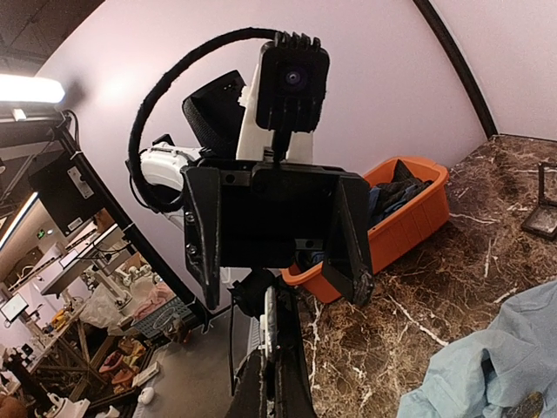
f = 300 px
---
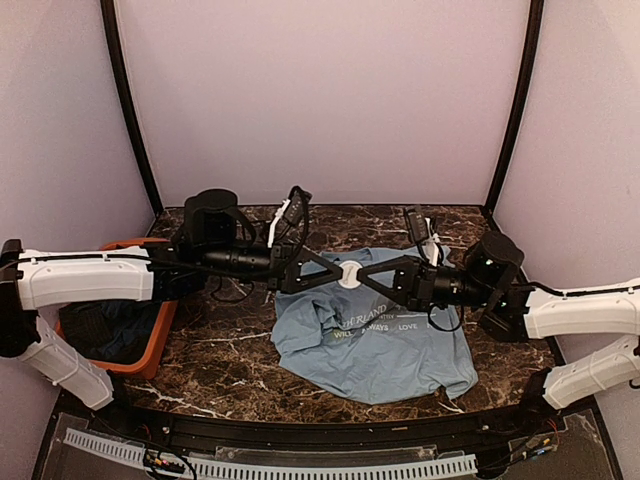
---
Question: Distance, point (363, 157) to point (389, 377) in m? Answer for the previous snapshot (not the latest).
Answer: 0.543 metres

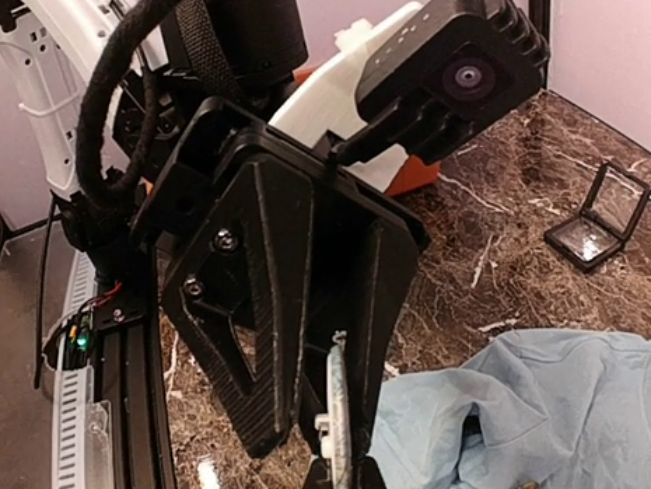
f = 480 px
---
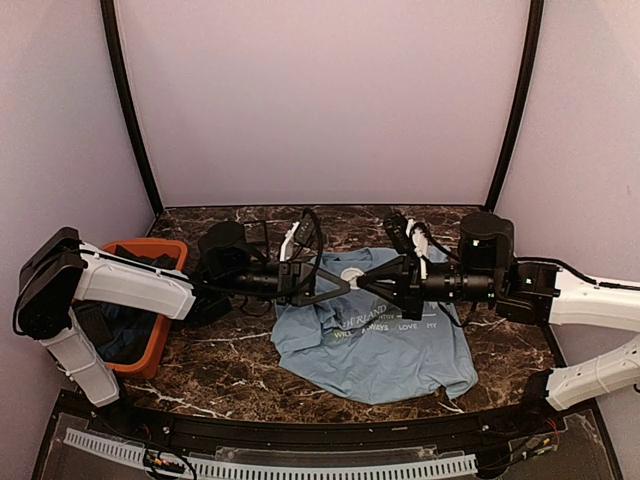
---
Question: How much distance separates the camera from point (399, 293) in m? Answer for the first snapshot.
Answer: 0.465 metres

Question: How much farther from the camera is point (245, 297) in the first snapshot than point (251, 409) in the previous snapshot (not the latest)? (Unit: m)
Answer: 0.424 metres

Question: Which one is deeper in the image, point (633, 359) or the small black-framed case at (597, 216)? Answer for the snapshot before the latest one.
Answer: the small black-framed case at (597, 216)

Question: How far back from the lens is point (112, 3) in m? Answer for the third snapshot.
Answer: 0.262 metres

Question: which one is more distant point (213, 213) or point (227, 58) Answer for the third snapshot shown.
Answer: point (227, 58)

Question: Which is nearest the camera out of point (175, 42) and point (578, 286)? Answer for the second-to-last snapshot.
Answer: point (175, 42)

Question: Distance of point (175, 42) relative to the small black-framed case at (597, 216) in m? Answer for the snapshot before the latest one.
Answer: 0.485 metres

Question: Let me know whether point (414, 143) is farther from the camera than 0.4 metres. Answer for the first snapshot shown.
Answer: yes

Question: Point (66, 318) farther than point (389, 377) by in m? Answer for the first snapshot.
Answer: 2.502 metres

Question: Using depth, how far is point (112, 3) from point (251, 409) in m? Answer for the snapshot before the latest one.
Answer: 0.273 metres

